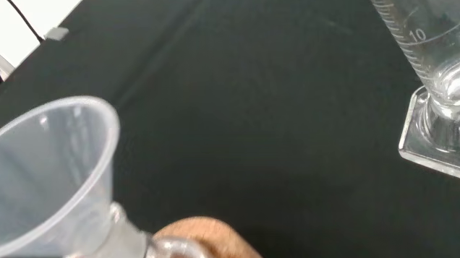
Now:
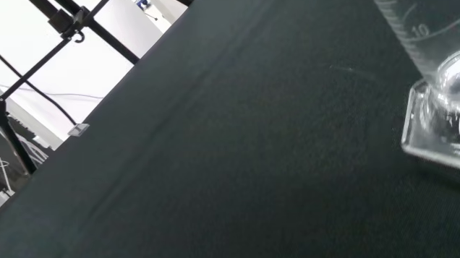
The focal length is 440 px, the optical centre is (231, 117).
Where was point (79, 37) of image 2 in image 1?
out of view
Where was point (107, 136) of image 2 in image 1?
[96, 45]
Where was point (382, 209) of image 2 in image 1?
[357, 122]
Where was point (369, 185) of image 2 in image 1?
[349, 107]
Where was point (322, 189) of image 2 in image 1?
[315, 107]
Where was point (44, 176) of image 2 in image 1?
[28, 76]
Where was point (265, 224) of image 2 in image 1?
[273, 128]
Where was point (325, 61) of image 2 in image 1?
[313, 11]
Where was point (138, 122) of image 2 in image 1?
[131, 37]
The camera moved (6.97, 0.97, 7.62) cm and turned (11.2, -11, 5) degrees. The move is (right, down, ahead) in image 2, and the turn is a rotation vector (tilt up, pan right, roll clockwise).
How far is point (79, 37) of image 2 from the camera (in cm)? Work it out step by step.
Same point in image 1: out of view, so can't triangulate
Estimated depth ≈ 80.7 cm
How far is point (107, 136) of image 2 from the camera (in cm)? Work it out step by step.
Same point in image 1: (96, 45)
Lens distortion: small
Corrected for the turn = (96, 45) rotated by (-11.2, 11, -5) degrees = (184, 141)
Disparity in x = 184 - 107 = 77 px
Pixels from centre = 184 - 231 = -47 px
Depth = (focal length × move right - pixels from centre × move ahead) / disparity = (440 × 6.97 - (-47) × 7.62) / 77 = (3066.8 - (-358.14)) / 77 = 3424.94 / 77 = 44.5 cm
